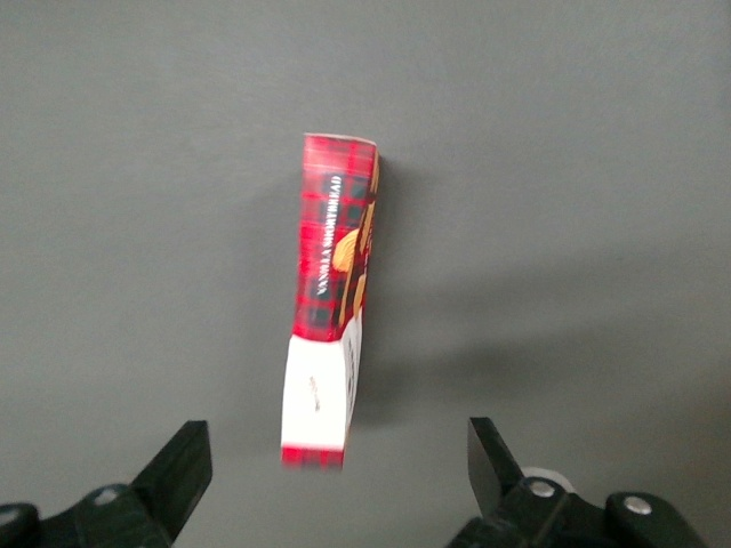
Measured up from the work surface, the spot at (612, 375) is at 0 millimetres.
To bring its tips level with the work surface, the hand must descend 210 millimetres.
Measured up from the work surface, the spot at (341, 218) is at 105 millimetres.
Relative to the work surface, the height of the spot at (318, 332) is 103 millimetres.
